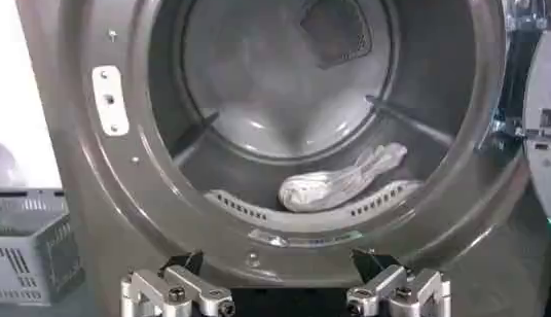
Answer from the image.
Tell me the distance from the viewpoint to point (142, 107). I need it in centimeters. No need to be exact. Roughly 22 centimeters from the viewpoint.
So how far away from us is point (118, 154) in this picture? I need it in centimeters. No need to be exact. About 23 centimeters.
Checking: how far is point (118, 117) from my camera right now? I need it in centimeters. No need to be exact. Roughly 22 centimeters.
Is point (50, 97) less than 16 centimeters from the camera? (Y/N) N
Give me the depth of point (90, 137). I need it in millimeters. I'd say 223 millimeters.
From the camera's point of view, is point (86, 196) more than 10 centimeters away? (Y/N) Y
